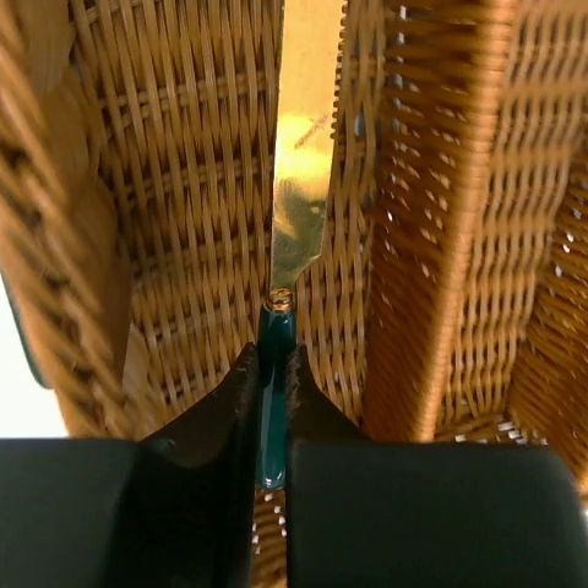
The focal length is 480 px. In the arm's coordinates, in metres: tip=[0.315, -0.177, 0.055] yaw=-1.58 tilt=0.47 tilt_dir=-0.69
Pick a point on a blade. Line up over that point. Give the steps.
Blade: pixel (311, 21)
Where the gripper would land: (251, 302)
Offset right in the picture ≈ 0.006 m
Offset up in the picture ≈ 0.090 m
Picture right, in the arm's axes = (cos(yaw), sin(yaw)) = (cos(-1.58), sin(-1.58)) = (-0.009, -1.000)
Picture up, in the arm's axes = (-sin(yaw), cos(yaw)) = (1.000, -0.009)
Move = offset right × picture right + offset up × picture up = 0.006 × (-0.009, -1.000) + 0.090 × (1.000, -0.009) = (0.090, -0.007) m
New position = tip + move = (0.315, -0.177) + (0.090, -0.007) = (0.405, -0.184) m
Distance to move = √(0.090² + (-0.007)²) = 0.090 m
Lined up to begin with (within 0.02 m)? 0.090 ≥ 0.02, so no
